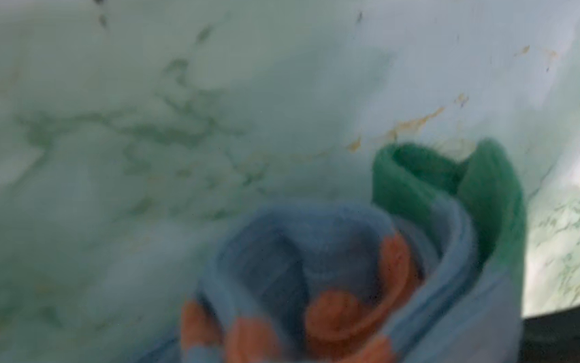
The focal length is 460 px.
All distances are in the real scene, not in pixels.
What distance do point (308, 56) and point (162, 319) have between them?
2.22 inches

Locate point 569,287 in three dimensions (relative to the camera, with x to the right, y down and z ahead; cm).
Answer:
(10.2, 3.6, 14.5)

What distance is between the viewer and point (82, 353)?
93 mm

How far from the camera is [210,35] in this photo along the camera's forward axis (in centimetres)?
9.4

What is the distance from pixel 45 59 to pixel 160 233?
0.030m

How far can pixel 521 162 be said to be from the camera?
12.7cm

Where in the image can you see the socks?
[316,344]

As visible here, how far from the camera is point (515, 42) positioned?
120 mm

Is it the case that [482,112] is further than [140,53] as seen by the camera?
Yes

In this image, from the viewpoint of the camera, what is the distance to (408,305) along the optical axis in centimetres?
6.8

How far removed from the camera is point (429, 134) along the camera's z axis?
11.4cm

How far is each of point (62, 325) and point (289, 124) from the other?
0.052m

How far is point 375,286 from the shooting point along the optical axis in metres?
0.082

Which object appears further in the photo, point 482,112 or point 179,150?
point 482,112

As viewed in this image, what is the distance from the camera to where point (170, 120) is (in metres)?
0.093

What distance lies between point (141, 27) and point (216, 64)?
1.2 cm

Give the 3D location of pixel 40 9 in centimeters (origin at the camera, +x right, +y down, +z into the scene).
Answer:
(-3.5, -2.3, 8.6)
